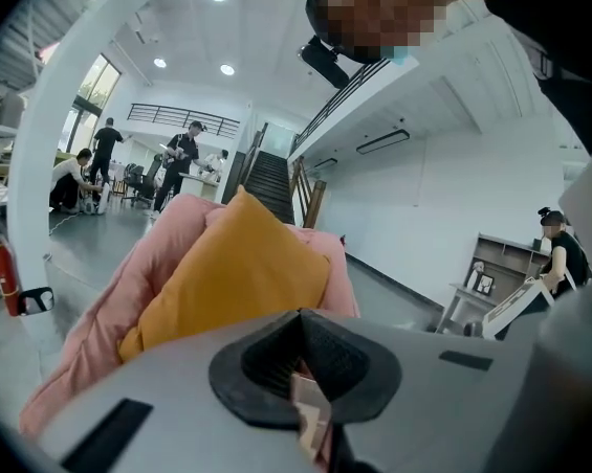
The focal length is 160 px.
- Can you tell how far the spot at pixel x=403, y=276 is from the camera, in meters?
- The camera is 2.080 m from the spot at pixel x=403, y=276.
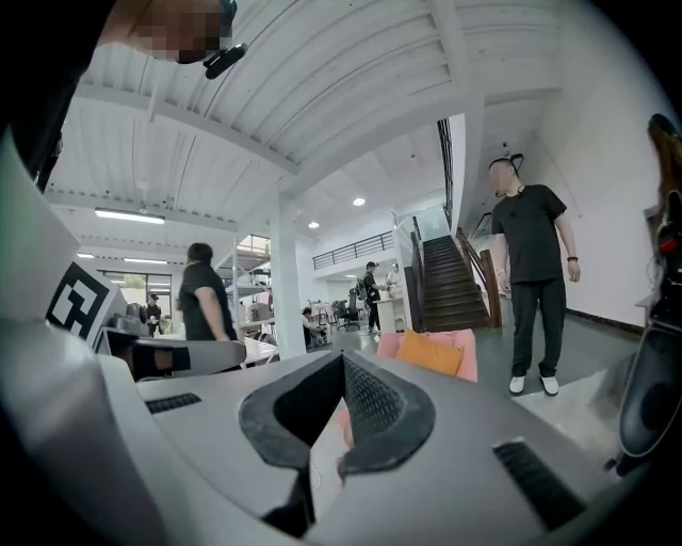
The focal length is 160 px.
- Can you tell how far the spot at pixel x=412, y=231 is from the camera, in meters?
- The camera is 4.674 m from the spot at pixel x=412, y=231.
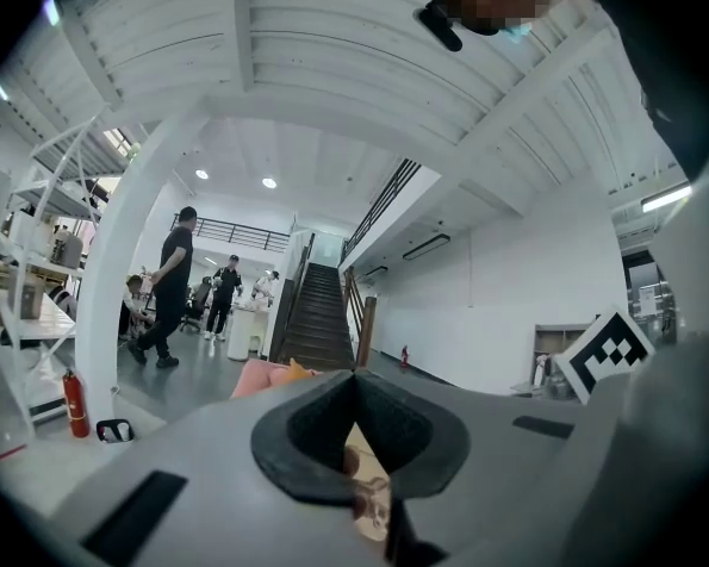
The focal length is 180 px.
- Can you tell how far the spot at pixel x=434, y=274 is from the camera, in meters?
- The camera is 3.383 m from the spot at pixel x=434, y=274.
